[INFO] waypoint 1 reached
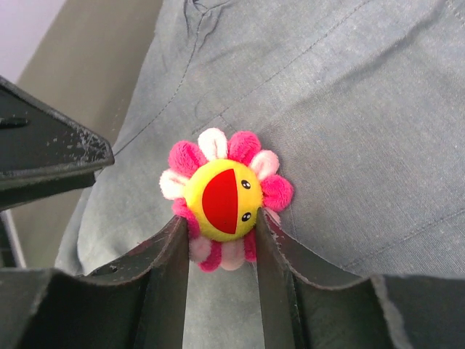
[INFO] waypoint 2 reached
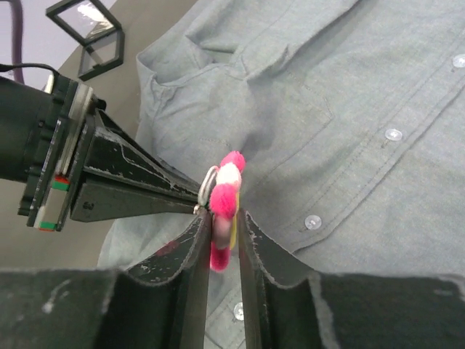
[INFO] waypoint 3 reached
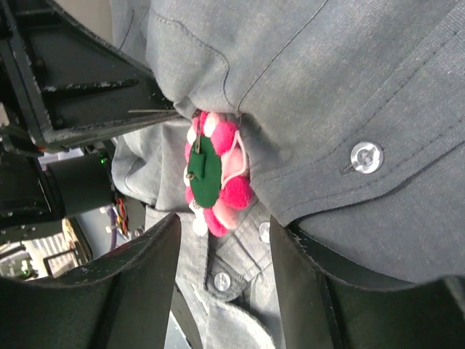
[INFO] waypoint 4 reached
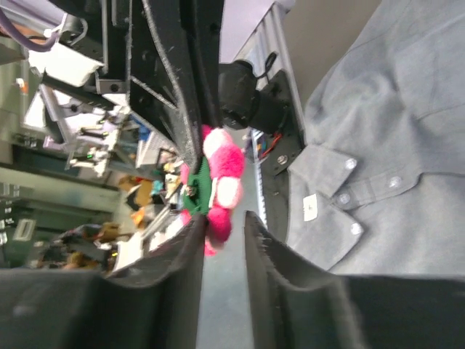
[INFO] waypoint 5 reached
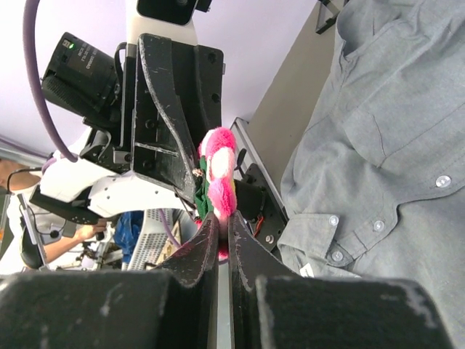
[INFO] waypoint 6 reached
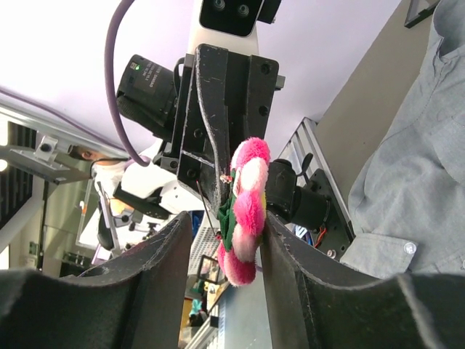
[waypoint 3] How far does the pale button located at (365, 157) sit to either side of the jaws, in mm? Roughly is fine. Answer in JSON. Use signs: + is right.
{"right_mm": 51}

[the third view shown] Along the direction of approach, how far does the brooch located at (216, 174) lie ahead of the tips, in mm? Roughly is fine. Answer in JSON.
{"estimate_mm": 12}

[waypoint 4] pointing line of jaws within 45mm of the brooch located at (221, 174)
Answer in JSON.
{"estimate": true}

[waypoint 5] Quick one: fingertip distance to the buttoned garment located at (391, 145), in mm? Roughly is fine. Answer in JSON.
{"estimate_mm": 234}

